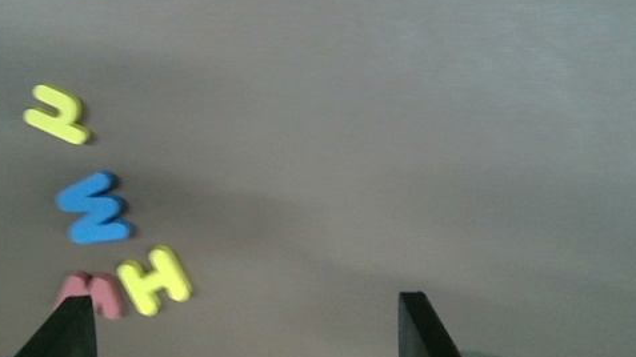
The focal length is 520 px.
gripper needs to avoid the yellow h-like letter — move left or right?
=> Right.
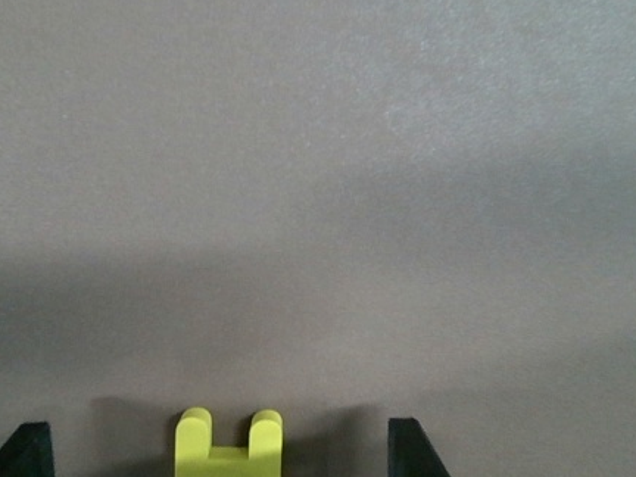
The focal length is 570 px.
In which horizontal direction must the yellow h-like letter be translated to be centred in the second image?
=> Right.
